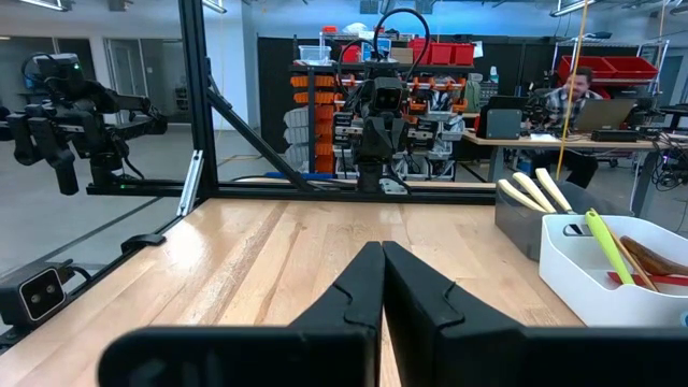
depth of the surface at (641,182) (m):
2.54
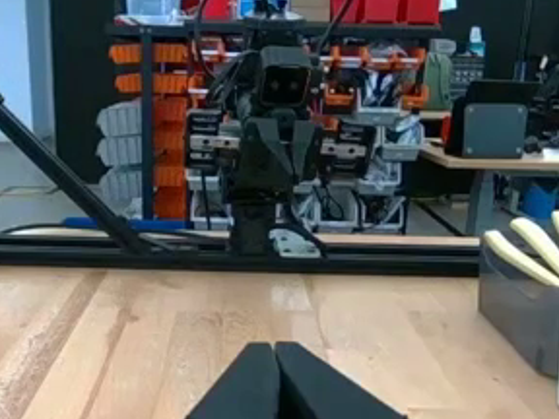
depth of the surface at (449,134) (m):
2.33
